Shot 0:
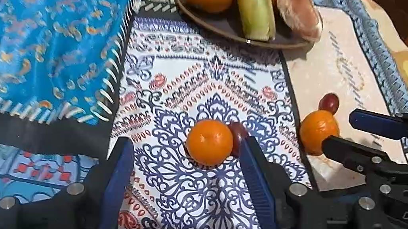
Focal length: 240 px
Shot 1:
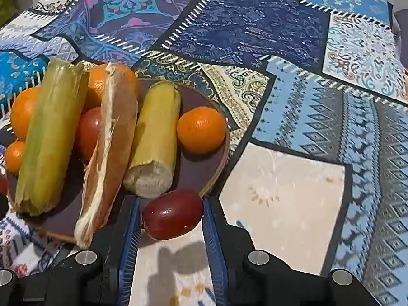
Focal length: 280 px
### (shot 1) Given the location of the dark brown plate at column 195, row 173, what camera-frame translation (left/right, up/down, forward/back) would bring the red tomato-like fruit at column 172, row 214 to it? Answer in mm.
17 millimeters to the right, 5 millimeters up, 87 millimeters forward

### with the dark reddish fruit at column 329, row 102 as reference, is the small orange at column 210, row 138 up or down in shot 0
Down

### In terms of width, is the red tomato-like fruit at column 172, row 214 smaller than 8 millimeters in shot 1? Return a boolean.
False

